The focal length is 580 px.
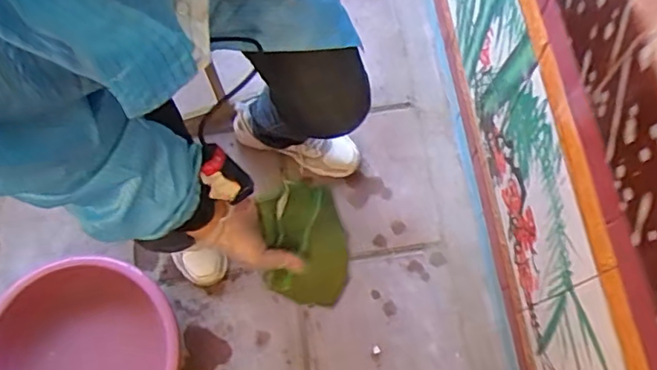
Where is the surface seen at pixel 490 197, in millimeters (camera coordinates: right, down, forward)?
(280, 21, 1007)

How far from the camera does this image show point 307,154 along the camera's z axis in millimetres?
1157

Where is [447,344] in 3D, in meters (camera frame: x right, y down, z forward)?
(0.219, 0.293, 1.073)

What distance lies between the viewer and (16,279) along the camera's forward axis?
3.948 ft

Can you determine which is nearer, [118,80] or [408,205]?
[118,80]

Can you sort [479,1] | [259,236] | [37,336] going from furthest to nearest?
[37,336] → [479,1] → [259,236]

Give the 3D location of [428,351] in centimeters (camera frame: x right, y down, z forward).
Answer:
(18.3, 30.4, 106.9)

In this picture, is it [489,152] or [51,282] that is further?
[51,282]

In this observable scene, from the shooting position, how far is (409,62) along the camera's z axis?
1.297m

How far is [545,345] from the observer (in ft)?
2.667

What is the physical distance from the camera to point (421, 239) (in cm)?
115.8

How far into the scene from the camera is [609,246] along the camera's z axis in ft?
1.856

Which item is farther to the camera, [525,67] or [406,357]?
[406,357]

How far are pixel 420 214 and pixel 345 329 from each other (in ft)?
0.898

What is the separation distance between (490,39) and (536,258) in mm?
322

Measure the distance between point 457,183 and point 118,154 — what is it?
818mm

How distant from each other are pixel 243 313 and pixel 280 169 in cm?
30.1

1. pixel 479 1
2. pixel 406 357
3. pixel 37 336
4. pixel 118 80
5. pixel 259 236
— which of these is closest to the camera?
pixel 118 80

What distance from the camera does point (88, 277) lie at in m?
1.362

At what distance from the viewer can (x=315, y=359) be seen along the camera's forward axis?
1066mm

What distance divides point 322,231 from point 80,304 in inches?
31.26

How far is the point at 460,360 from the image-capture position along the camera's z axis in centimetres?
105.7

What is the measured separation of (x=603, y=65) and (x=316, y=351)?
844 mm
